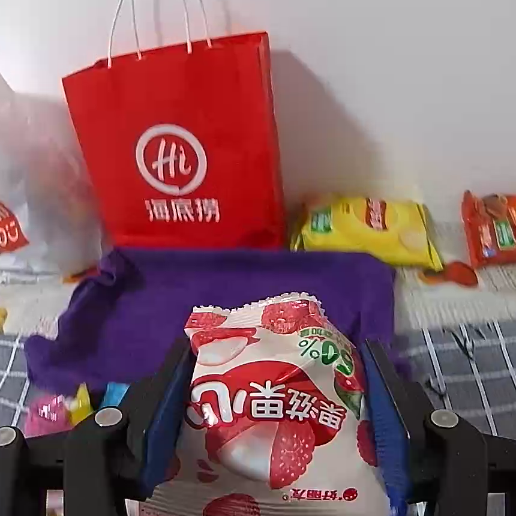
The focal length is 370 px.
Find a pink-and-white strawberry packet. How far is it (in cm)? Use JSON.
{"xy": [274, 446], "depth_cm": 8.1}
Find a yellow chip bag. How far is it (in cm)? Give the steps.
Location: (390, 232)
Edge pixels: (301, 222), (428, 236)
Apparent size = √((428 - 301)² + (236 - 222)²) = 128 px
Actual size ≈ 16.8 cm
Depth = focal length × actual size / apparent size = 370 × 16.8 / 128 = 48.6 cm
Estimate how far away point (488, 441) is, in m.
0.066
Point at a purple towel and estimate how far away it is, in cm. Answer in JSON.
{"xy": [124, 316], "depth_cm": 41.1}
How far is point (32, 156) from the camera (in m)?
0.385
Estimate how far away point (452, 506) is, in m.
0.047
